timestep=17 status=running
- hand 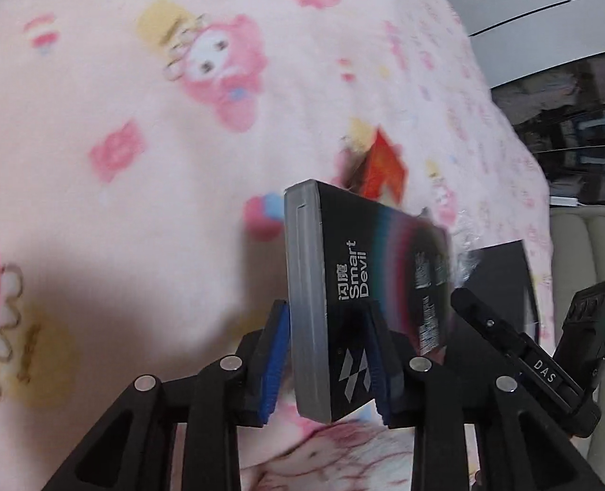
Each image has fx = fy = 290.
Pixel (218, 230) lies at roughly 5.5 inches from the camera.
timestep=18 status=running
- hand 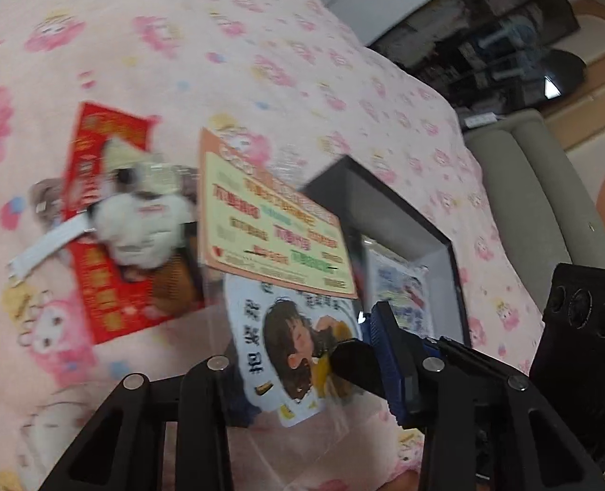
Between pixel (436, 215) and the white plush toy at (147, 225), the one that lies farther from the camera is pixel (436, 215).
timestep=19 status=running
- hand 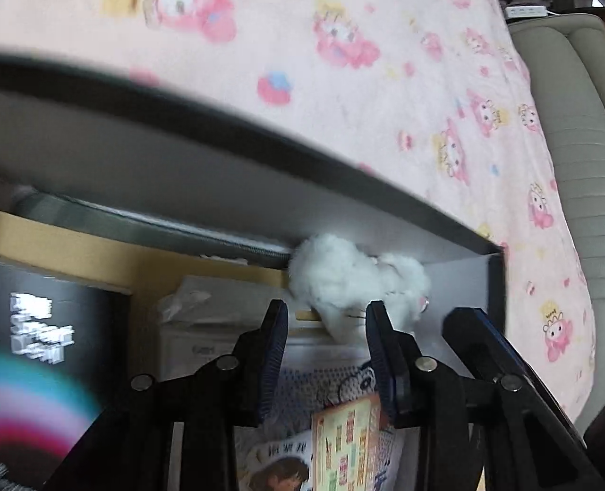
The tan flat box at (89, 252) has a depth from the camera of 4.0 inches.
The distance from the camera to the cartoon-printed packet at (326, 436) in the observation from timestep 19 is 5.4 inches.
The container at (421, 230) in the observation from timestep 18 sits 18.4 inches from the camera.
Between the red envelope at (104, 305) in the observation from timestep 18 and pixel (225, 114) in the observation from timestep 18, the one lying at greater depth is pixel (225, 114) in the observation from timestep 18.
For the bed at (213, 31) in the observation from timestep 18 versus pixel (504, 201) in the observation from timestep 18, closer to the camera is the bed at (213, 31) in the observation from timestep 18.
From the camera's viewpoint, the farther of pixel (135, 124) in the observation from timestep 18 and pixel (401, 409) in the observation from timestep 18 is pixel (135, 124) in the observation from timestep 18.
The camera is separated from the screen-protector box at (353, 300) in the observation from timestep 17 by 4.4 inches.
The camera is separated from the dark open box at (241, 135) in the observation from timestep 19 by 2.5 inches.
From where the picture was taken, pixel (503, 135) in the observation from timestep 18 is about 45.6 inches away.
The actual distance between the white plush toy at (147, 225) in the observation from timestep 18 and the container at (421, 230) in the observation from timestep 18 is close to 16.4 inches.
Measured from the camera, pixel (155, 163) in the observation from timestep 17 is 4.6 inches away.
